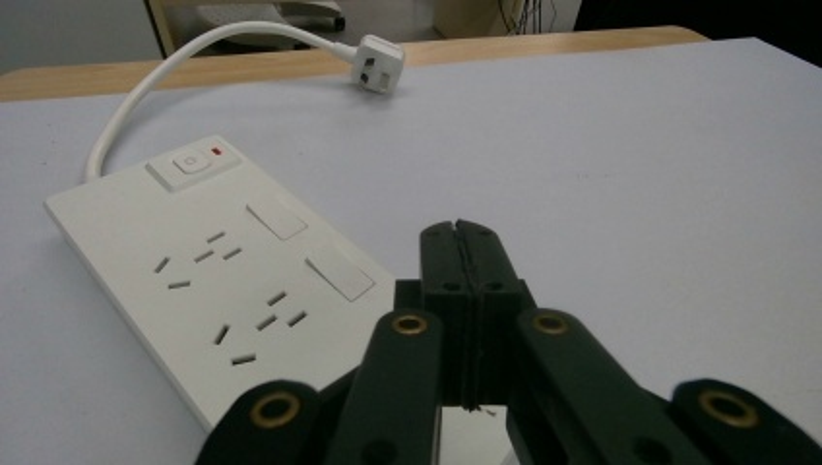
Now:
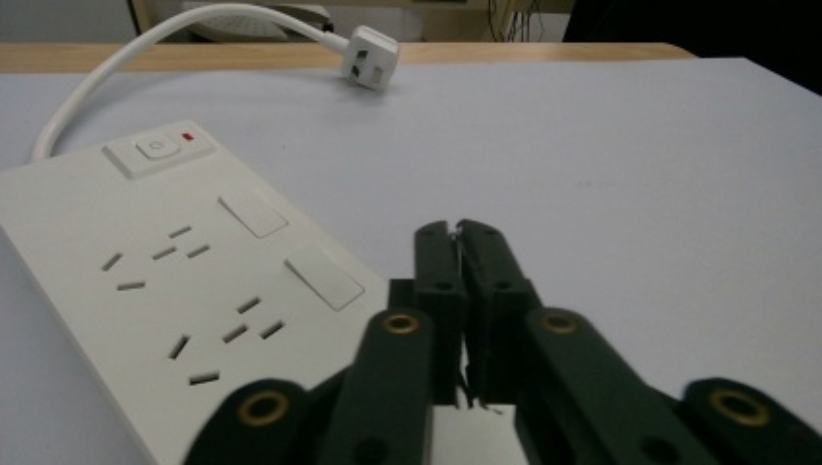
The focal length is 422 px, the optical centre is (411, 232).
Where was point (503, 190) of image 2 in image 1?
[503, 186]
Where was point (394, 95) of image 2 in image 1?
[402, 98]
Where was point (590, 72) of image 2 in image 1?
[593, 63]
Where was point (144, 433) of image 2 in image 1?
[199, 403]
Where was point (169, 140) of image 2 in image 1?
[201, 155]
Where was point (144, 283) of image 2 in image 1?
[189, 282]
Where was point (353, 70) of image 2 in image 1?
[362, 77]
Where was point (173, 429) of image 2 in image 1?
[221, 399]
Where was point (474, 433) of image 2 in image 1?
hidden
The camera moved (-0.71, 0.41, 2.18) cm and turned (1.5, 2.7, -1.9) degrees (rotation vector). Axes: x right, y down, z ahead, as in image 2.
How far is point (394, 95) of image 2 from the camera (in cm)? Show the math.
Same point in image 1: (402, 98)
Lens distortion: small
Without the rotation = (402, 98) rotated by (-1.5, -2.7, 1.9) degrees = (386, 109)
Parallax in y = 109 - 95 = 14 px
Pixels from centre = 109 - 232 = -123 px
Depth = (focal length * move down - pixels from centre * move ahead) / parallax = (422 * 0.41 - (-123) * 2.18) / 14 = (173.02 - (-268.14)) / 14 = 441.16 / 14 = 31.5 cm
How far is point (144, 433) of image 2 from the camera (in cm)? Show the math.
Same point in image 1: (199, 403)
Lens distortion: small
Without the rotation = (199, 403) rotated by (-1.5, -2.7, 1.9) degrees = (165, 413)
Parallax in x = 165 - 144 = 21 px
Pixels from centre = 165 - 411 = -246 px
Depth = (focal length * move right - pixels from centre * move ahead) / parallax = (422 * (-0.71) - (-246) * 2.18) / 21 = (-299.62 - (-536.28)) / 21 = 236.66 / 21 = 11.3 cm
